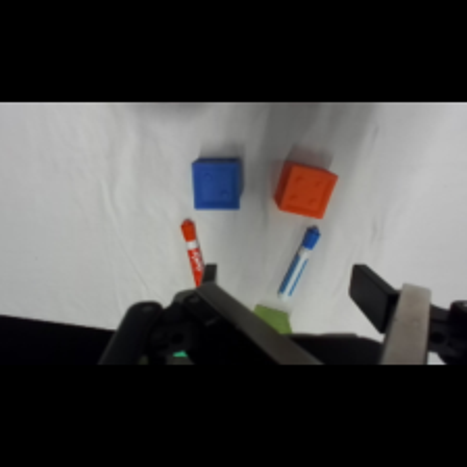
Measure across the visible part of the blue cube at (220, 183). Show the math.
Real size ≈ 5.7 cm
Edge pixels: (192, 183), (242, 183)
Size in pixels = 242 - 192 = 50 px
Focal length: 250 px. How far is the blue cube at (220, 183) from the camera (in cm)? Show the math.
Depth = focal length * real size / size in pixels = 250 * 5.7 / 50 = 28.5 cm
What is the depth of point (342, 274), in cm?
39.7
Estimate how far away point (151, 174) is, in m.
0.337
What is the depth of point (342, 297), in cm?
41.2
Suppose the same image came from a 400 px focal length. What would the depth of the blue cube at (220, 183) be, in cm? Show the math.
Depth = focal length * real size / size in pixels = 400 * 5.7 / 50 = 45.6 cm
